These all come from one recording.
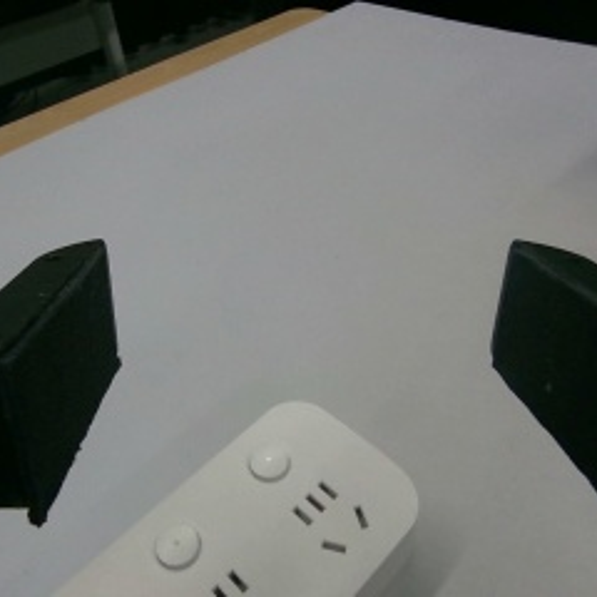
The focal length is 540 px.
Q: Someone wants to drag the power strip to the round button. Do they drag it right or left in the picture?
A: Left
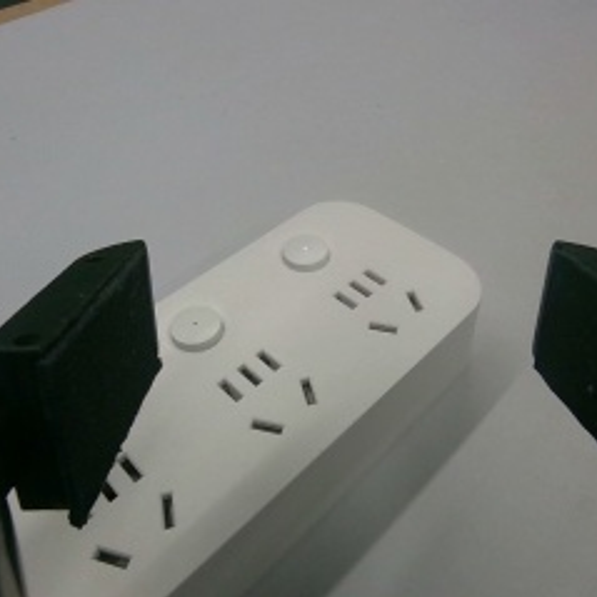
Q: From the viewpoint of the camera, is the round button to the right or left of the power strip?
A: Left
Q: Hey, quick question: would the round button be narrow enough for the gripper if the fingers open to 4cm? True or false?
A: True
